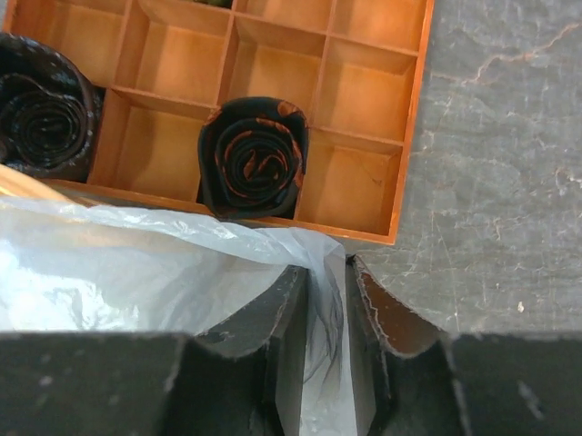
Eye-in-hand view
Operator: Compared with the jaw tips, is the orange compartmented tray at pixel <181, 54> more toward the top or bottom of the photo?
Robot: top
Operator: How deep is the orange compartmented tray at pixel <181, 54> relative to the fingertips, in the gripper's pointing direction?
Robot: ~27.3 cm
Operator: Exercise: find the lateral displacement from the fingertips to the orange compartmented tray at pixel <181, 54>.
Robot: left 14.0 cm
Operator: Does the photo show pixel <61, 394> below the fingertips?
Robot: yes
